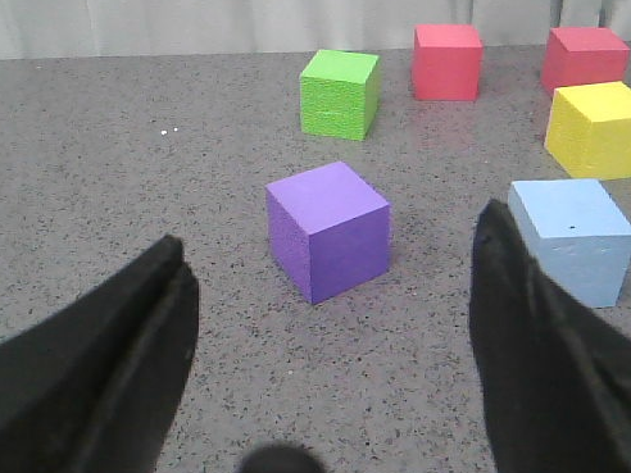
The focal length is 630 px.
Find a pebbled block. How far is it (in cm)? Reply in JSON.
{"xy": [340, 82], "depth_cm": 55.1}
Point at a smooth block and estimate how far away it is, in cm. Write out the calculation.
Location: (603, 127)
Endpoints: (604, 83), (604, 178)
Apparent size = 178 − 83 = 95 px
Actual size ≈ 8.1 cm
Depth = focal length × actual size ÷ apparent size = 630 × 8.1 ÷ 95 = 53.7 cm
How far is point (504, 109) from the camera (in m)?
0.631
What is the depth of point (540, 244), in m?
0.375
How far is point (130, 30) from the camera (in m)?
0.723
